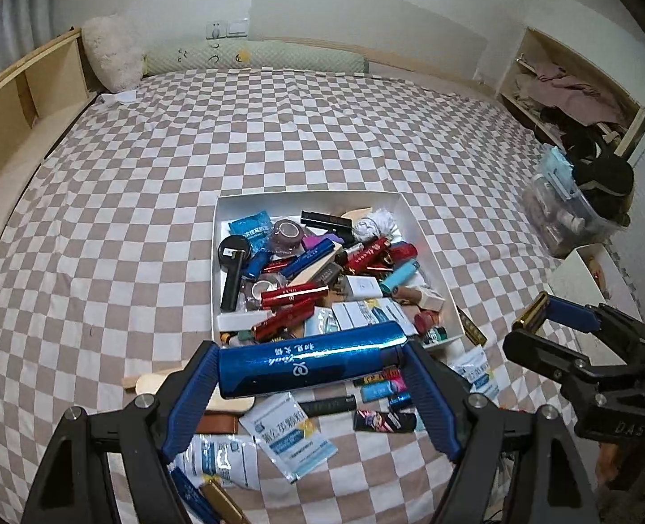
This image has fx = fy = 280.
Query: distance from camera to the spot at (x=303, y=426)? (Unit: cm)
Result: It's roughly 26.3 cm from the lens.
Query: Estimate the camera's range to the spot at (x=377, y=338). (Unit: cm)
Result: I'd estimate 11.3 cm.
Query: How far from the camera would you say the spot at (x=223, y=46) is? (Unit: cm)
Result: Maybe 75.6 cm.
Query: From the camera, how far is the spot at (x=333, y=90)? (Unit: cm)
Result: Maybe 79.5 cm.
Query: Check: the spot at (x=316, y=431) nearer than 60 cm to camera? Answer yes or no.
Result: Yes.
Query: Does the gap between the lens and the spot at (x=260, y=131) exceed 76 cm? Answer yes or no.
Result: No.
